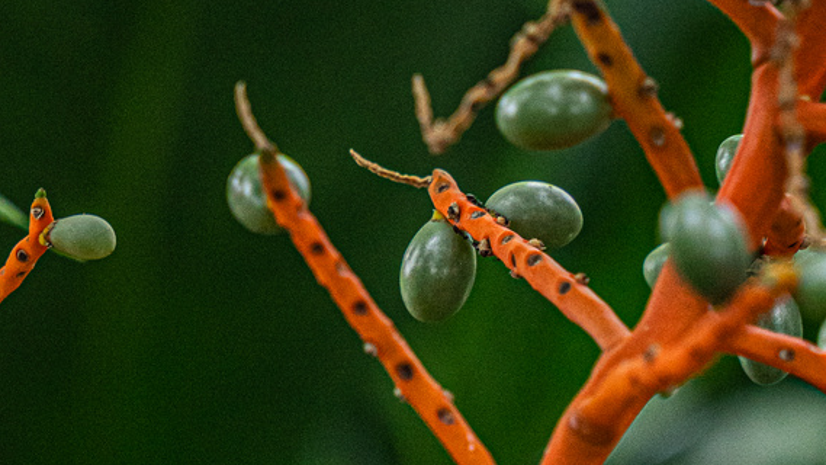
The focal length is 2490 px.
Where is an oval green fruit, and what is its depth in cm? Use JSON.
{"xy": [553, 111], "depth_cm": 29.5}
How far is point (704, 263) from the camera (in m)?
0.257
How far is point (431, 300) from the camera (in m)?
0.317
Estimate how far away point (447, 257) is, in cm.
31.5
